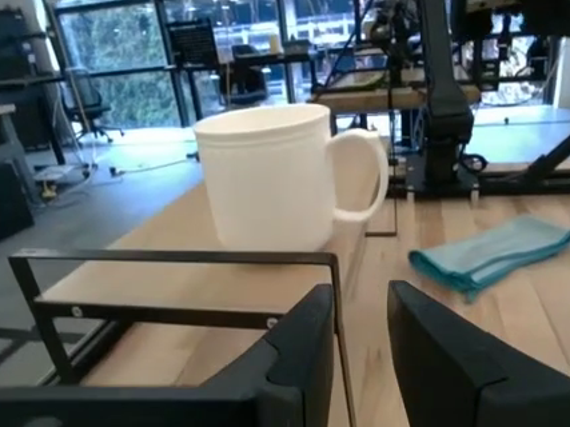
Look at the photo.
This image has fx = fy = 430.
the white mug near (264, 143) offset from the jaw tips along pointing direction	149 mm
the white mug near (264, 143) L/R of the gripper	Left
